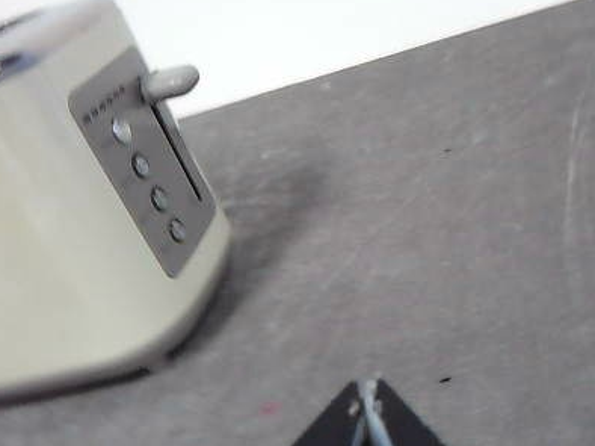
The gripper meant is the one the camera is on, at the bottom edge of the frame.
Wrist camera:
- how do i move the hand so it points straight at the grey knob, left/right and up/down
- 0.105 m to the left, 0.032 m up
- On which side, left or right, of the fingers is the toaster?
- left
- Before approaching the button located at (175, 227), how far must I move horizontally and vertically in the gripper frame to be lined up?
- 0.109 m to the left, 0.047 m down
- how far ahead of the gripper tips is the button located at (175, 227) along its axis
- 0.266 m
